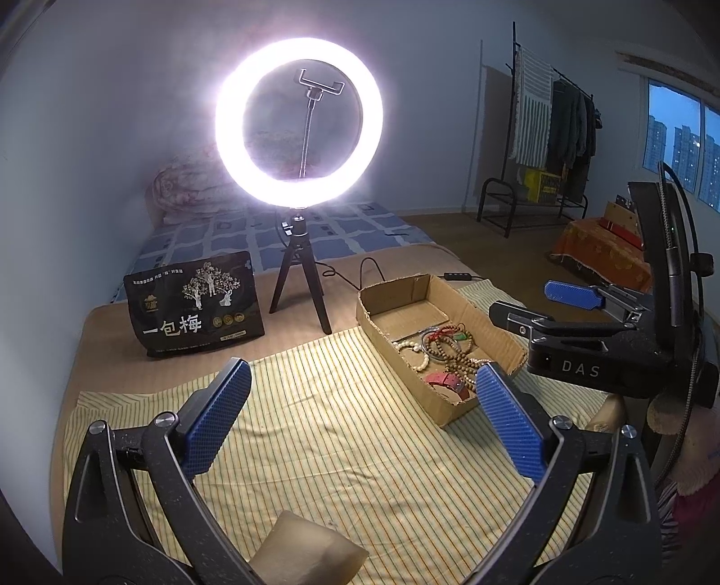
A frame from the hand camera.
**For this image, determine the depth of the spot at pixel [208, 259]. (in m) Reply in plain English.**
0.393 m, roughly.

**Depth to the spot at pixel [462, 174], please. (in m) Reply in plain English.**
It's 2.028 m away.

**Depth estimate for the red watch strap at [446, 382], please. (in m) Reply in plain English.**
I'd say 0.313 m.

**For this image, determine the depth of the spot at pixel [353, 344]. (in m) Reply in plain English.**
I'd say 0.452 m.

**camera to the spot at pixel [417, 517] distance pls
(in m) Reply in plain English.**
The depth is 0.219 m.

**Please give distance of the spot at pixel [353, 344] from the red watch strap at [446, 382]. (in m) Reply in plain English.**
Estimated: 0.183 m.

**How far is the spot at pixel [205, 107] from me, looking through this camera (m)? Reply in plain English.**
Maybe 1.004 m.

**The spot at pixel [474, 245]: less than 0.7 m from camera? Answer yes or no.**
no

